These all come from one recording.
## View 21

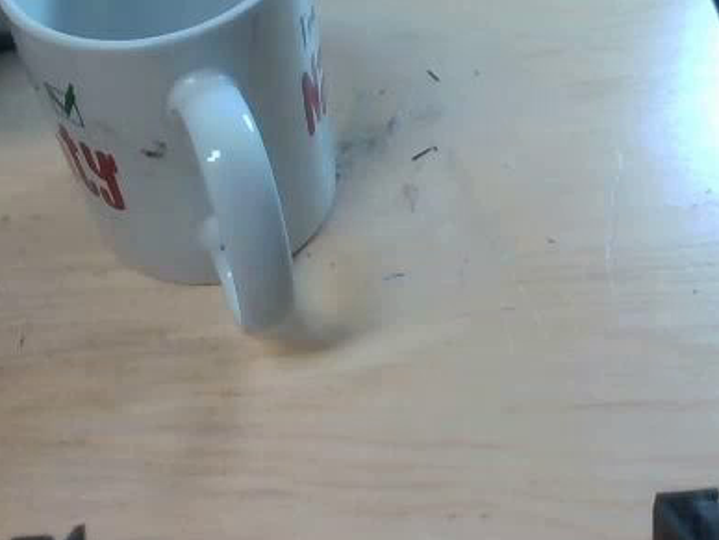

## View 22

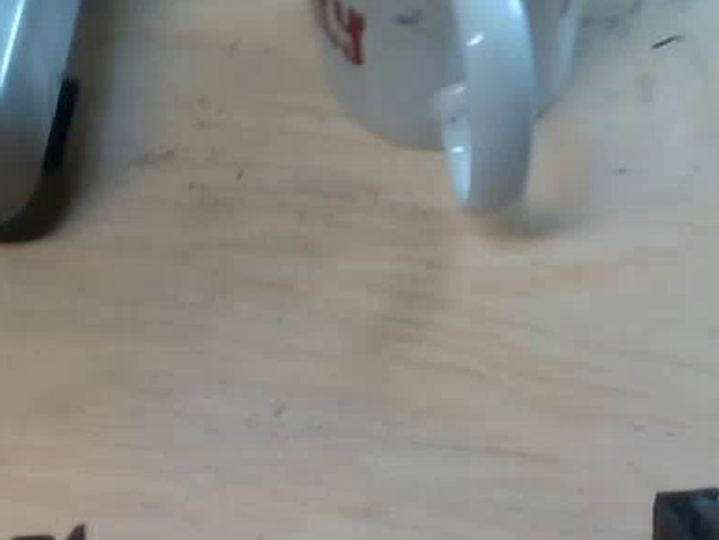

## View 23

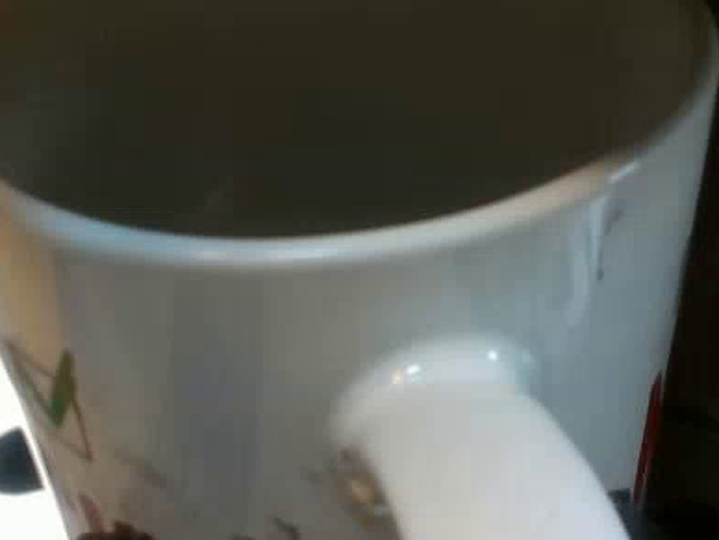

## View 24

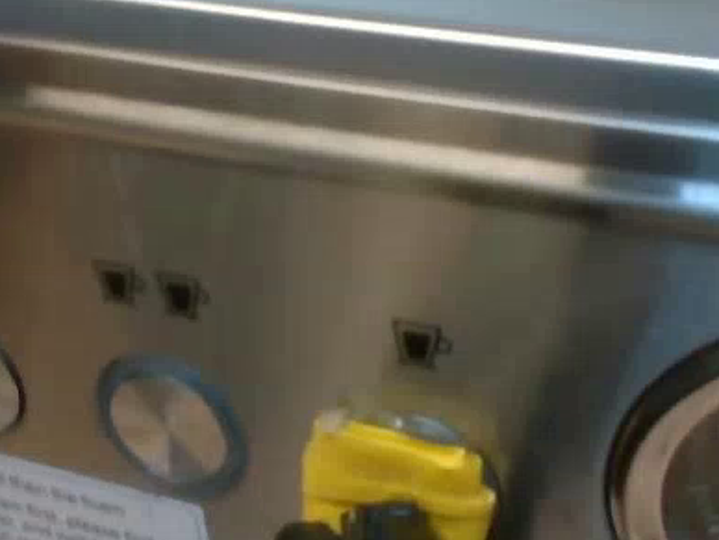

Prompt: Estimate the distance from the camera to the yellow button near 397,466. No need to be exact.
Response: It's about 5 inches away.

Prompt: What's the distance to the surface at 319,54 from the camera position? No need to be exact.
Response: Roughly 4 inches from the viewpoint.

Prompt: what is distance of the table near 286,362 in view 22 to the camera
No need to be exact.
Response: The table near 286,362 in view 22 sits about 13 inches away.

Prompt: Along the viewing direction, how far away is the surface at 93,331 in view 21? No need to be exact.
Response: I'd say 14 inches.

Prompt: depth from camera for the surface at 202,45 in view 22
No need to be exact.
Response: About 15 inches from the camera.

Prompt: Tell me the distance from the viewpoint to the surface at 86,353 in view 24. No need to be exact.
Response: That's 5 inches.

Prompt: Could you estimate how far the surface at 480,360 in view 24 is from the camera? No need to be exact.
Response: 5 inches or so.

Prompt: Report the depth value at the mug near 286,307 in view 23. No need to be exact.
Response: It's 4 inches away.

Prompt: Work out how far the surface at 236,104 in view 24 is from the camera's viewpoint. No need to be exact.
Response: Roughly 5 inches.

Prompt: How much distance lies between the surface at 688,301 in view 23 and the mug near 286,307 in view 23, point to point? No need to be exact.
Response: Just about 5 inches.

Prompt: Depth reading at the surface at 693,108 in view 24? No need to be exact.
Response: It's 4 inches away.

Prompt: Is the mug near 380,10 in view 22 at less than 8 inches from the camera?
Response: No

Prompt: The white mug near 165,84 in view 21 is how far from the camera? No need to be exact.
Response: Estimated at 11 inches.

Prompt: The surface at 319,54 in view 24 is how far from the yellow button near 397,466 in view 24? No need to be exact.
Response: About 2 inches.

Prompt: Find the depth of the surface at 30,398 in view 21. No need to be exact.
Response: I'd estimate 13 inches.

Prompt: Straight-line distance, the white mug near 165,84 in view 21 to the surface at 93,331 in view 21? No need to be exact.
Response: The distance is about 4 inches.

